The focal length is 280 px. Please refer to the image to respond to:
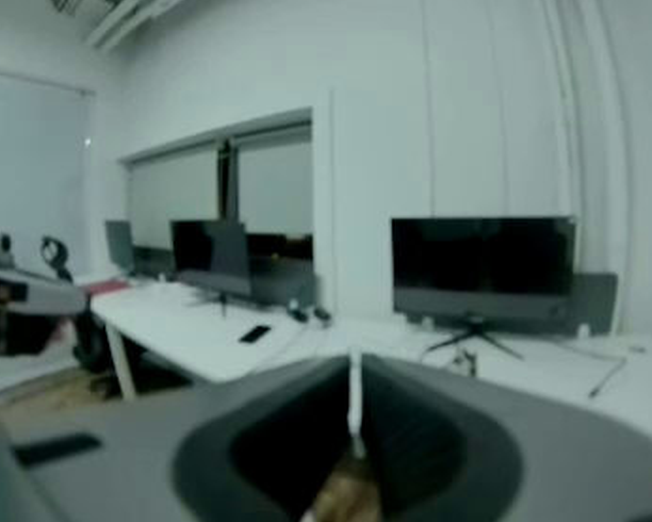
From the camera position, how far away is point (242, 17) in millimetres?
1430

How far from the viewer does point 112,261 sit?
2.16m

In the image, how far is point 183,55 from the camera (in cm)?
173.6

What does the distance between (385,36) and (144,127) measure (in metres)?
2.10

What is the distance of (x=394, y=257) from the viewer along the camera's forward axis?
996mm

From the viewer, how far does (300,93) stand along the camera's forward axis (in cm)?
130.9

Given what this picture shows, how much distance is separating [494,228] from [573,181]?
0.40 meters

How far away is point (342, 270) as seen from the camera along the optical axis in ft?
4.45

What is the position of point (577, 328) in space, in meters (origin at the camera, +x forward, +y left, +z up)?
(0.812, -0.902, -0.284)

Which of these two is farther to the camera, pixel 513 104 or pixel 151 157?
pixel 151 157

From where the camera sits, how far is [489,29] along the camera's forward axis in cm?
85.1

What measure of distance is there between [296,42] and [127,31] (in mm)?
1768

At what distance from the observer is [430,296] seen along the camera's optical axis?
3.163ft

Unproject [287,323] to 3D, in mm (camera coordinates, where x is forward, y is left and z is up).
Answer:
(1275, 173, -279)

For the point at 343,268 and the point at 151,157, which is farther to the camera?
the point at 151,157

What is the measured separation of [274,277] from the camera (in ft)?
4.71

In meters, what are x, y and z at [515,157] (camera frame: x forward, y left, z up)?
(0.927, -0.751, 0.395)

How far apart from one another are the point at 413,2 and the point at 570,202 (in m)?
1.15

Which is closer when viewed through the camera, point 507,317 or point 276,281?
point 507,317

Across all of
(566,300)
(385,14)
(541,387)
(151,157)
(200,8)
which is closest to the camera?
(541,387)

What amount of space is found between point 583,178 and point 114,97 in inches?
141.16

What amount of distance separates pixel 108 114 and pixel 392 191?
9.194 ft

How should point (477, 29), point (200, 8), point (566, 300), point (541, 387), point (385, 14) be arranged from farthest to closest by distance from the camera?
point (200, 8) → point (385, 14) → point (477, 29) → point (566, 300) → point (541, 387)
